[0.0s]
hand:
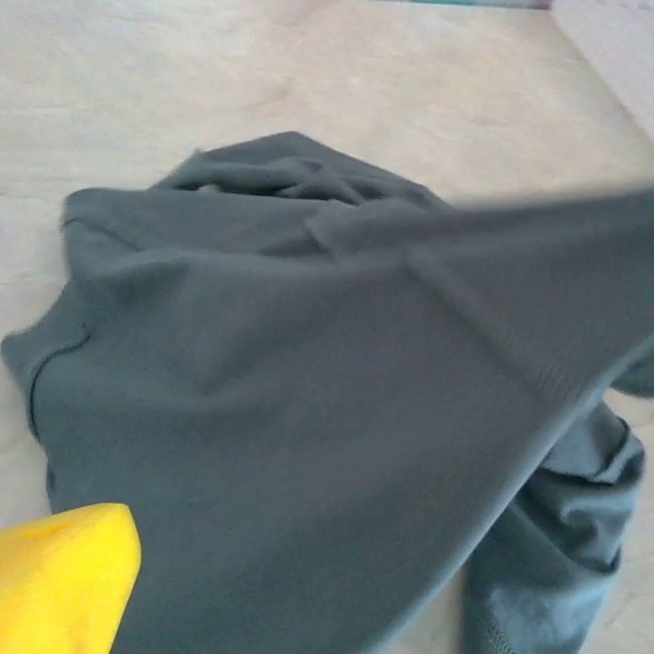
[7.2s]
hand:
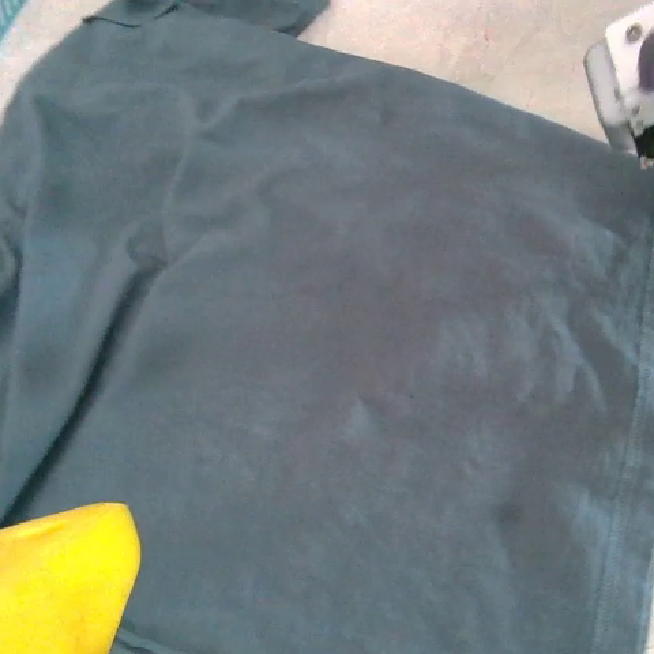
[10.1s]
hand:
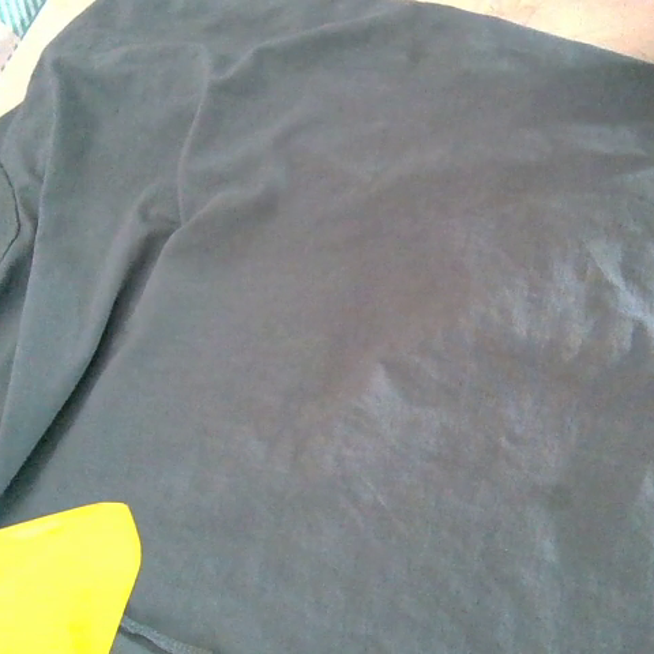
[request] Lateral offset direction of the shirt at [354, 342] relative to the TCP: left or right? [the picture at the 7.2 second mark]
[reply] left
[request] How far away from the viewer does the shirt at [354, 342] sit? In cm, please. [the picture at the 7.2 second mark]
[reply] 32.8
